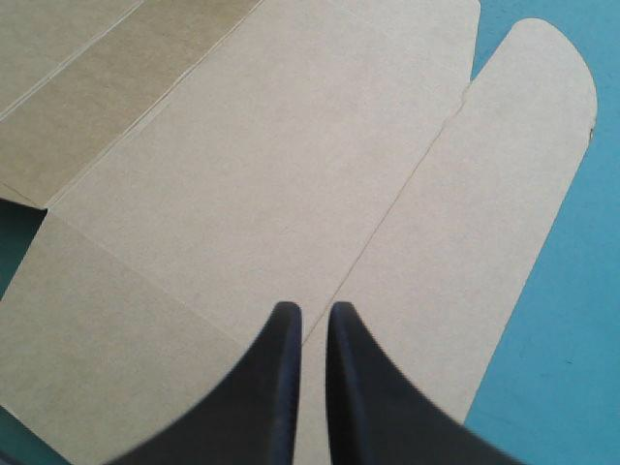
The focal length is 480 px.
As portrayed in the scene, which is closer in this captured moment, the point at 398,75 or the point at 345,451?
the point at 345,451

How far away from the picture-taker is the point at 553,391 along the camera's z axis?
285mm

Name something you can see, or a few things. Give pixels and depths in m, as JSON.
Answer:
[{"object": "flat lid", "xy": [241, 193], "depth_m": 0.337}]

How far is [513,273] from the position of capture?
0.319 meters

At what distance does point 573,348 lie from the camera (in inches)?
11.71

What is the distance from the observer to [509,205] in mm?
342

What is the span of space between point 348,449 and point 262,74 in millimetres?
347

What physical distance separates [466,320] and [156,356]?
19.1 centimetres

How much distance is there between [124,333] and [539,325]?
256 millimetres

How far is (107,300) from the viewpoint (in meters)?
0.299

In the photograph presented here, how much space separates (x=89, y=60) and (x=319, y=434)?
1.068 feet

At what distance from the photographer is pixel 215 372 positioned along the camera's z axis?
0.282 m

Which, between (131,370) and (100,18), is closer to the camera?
(131,370)

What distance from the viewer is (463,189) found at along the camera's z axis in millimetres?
347

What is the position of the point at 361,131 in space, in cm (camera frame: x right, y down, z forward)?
(4.0, -6.0, 36.6)

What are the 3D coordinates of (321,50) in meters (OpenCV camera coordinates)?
(0.010, -0.133, 0.401)

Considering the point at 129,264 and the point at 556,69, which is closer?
the point at 129,264

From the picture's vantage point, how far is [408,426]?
0.069 m
